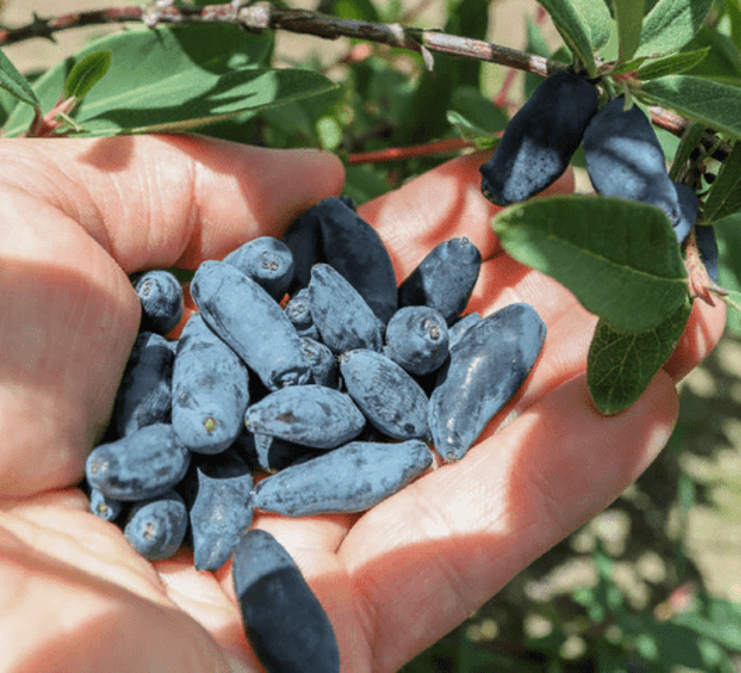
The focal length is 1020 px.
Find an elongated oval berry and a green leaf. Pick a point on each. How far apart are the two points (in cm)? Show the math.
Elongated oval berry: at (343, 478), depth ≈ 18.9 cm
Green leaf: at (175, 82), depth ≈ 20.6 cm
Gap in the image plane ≈ 8.5 cm
Depth gap = 20.6 - 18.9 = 1.7 cm
Total distance = √(gap in the image plane² + depth gap²) = √(8.5² + 1.7²) = 8.7 cm
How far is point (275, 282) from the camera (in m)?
0.203
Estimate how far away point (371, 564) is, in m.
0.194
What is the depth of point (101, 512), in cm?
18.4
